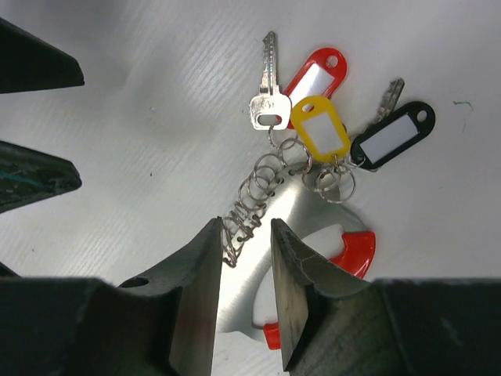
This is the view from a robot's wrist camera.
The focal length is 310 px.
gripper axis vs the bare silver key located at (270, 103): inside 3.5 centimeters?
yes
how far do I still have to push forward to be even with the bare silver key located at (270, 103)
The bare silver key located at (270, 103): 68 millimeters.
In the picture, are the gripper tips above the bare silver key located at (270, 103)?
No.
